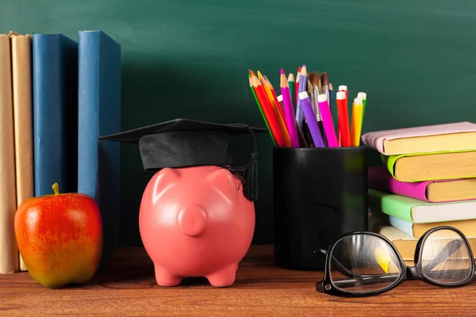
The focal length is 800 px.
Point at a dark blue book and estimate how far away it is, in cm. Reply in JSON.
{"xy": [100, 124], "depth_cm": 70.7}
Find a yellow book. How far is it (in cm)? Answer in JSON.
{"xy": [22, 118], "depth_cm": 69.9}
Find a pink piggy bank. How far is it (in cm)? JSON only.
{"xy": [196, 224], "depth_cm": 61.7}
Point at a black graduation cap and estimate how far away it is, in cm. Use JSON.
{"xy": [193, 147], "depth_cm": 65.2}
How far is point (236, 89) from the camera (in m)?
0.815
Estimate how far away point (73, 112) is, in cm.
74.3
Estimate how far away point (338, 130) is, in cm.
72.2
